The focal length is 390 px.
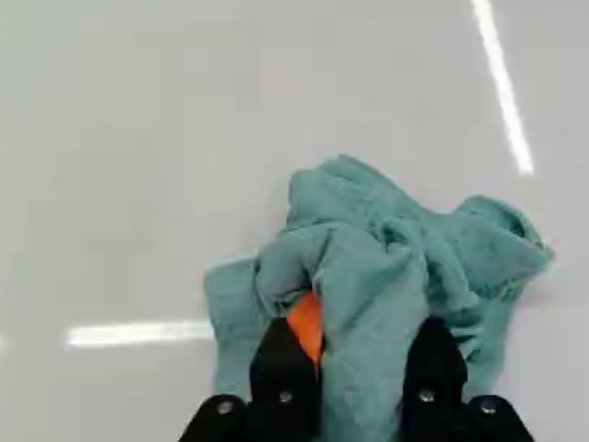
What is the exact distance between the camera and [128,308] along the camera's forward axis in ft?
0.77

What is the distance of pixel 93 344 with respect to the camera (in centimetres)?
22.7

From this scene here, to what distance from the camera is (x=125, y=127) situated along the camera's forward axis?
0.969 feet

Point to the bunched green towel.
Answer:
(366, 342)

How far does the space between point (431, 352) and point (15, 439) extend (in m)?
0.21

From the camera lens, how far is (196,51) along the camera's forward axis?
0.32m

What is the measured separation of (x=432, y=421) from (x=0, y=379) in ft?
0.76

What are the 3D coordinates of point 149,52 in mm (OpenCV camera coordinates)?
(-110, -130, 327)

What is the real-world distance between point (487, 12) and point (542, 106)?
0.10 m

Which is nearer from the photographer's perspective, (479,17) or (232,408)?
(232,408)

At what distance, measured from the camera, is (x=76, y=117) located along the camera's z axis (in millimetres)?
305

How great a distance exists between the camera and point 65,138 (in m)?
0.30

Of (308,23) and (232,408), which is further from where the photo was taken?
(308,23)

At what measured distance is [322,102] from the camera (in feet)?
0.92

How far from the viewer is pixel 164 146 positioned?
282 mm

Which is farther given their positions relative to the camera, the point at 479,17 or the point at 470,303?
the point at 479,17

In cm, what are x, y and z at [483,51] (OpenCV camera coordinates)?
(14.2, -12.9, 28.1)

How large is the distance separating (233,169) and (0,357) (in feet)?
0.54
